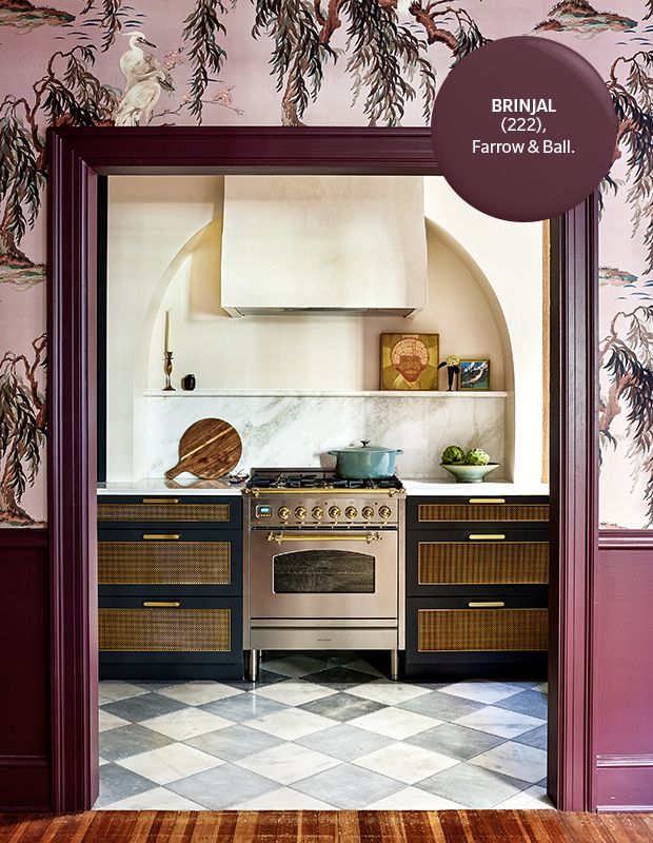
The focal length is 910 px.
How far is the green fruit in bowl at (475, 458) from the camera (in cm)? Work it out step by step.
Opposite edges: (464, 457), (490, 458)
Real span ≈ 13.6 cm
Apparent span = √((490 − 464)² + (458 − 457)²) = 26 px
Depth = focal length × real span / apparent span = 910 × 13.6 / 26 = 476.0 cm
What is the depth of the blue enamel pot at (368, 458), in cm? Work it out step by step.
Opposite edges: (327, 453), (401, 453)
Real span ≈ 39.1 cm
Apparent span = 401 − 327 = 74 px
Depth = focal length × real span / apparent span = 910 × 39.1 / 74 = 480.8 cm
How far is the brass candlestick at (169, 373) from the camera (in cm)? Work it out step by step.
Opposite edges: (169, 350), (169, 391)
Real span ≈ 22.8 cm
Apparent span = 391 − 350 = 41 px
Depth = focal length × real span / apparent span = 910 × 22.8 / 41 = 506.0 cm
